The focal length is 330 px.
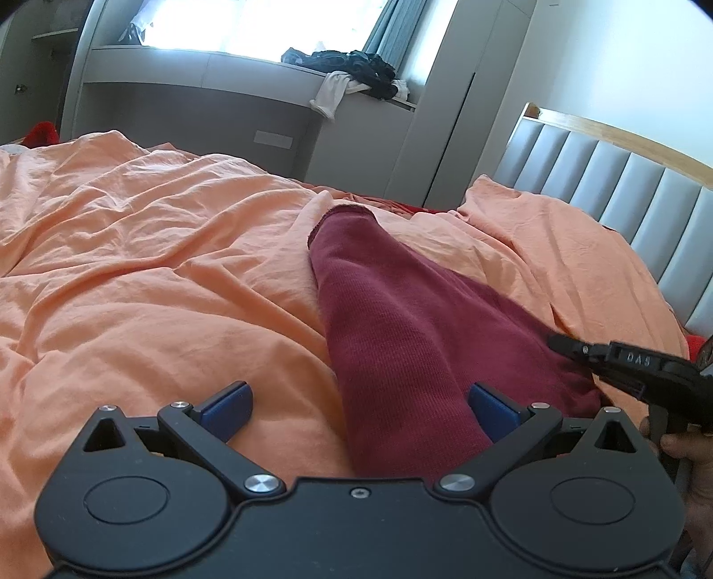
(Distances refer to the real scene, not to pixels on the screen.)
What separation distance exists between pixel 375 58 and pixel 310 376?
1901 millimetres

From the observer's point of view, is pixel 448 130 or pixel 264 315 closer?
pixel 264 315

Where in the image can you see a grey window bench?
[200, 98]

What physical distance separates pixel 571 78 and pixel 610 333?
1672mm

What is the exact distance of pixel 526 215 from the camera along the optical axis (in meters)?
0.68

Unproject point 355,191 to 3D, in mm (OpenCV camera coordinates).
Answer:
(-31, -653, 1796)

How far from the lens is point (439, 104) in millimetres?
1612

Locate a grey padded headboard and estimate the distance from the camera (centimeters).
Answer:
[624, 196], 83.0 centimeters

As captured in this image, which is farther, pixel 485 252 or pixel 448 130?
pixel 448 130

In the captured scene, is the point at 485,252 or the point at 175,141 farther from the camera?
the point at 175,141

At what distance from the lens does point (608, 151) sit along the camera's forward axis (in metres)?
0.88

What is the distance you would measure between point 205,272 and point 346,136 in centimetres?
160.7

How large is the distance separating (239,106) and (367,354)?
216.3cm

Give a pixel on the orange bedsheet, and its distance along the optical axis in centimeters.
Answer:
(133, 276), 21.8 centimeters

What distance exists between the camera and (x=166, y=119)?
1.57 meters

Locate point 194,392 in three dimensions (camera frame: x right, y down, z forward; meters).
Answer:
(-0.074, 0.038, 0.132)

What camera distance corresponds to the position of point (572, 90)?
1.20 m

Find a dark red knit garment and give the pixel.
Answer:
(401, 339)

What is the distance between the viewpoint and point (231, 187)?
448mm

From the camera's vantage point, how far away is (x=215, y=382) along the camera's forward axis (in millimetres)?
140

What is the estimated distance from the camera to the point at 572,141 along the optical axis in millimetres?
1023
